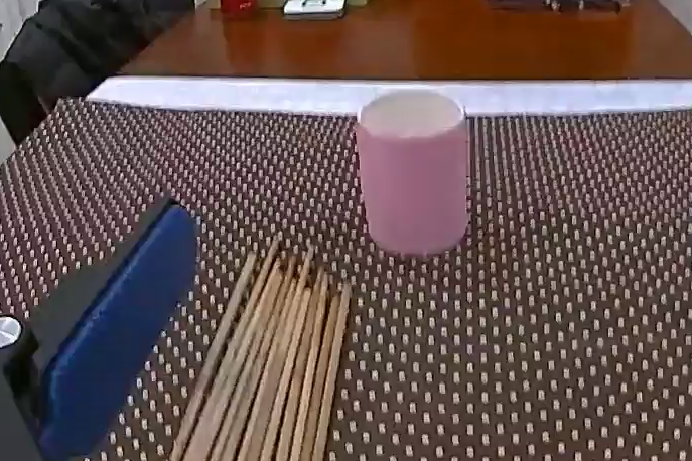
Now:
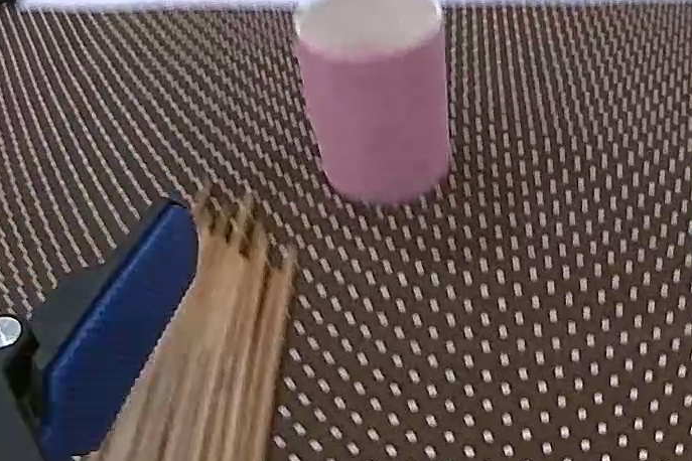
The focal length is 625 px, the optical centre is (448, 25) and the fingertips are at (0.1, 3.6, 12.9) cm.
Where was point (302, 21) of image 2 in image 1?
[343, 122]
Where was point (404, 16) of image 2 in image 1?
[436, 111]
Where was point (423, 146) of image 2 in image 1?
[449, 210]
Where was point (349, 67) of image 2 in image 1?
[396, 144]
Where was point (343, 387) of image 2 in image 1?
[387, 394]
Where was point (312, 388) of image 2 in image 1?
[361, 395]
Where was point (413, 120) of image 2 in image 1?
[446, 189]
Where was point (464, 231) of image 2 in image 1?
[480, 274]
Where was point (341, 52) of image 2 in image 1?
[389, 133]
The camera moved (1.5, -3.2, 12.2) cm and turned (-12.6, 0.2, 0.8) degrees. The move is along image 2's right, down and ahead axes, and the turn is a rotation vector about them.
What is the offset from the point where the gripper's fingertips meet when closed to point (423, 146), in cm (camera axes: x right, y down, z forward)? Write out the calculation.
Same point in image 1: (449, 210)
Lens distortion: too large to triangulate
Depth ≈ 34.8 cm
Right of the camera ≈ -1.4 cm
Down from the camera ≈ 6.9 cm
From the fingertips = (right, down, depth) - fingertips = (-1.4, 6.9, 34.8) - (0.1, 3.6, 12.9) = (-1.5, 3.3, 21.9) cm
If I closed now, would that point be between the fingertips? no
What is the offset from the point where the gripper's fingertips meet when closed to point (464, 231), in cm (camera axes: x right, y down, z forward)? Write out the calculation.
Same point in image 1: (480, 274)
Lens distortion: too large to triangulate
Depth ≈ 33.8 cm
Right of the camera ≈ 0.9 cm
Down from the camera ≈ 11.6 cm
From the fingertips = (right, down, depth) - fingertips = (0.9, 11.6, 33.8) - (0.1, 3.6, 12.9) = (0.8, 8.0, 20.9) cm
If I closed now, would that point be between the fingertips? no
